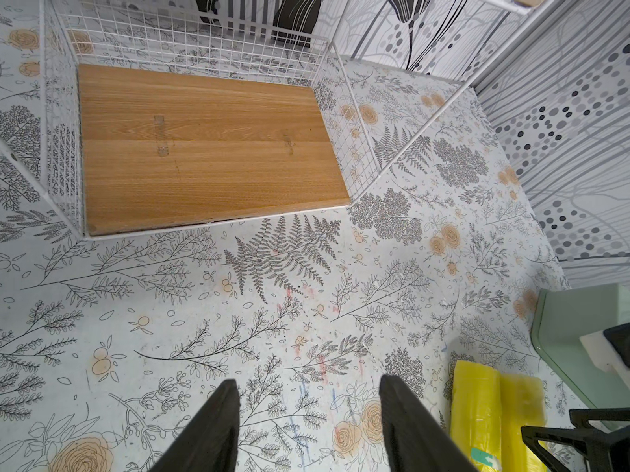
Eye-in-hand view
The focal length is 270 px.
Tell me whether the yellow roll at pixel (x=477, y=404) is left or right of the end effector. Right!
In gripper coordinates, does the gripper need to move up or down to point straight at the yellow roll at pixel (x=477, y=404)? The gripper should go down.
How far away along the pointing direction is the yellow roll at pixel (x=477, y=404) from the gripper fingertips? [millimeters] 126 mm ahead.
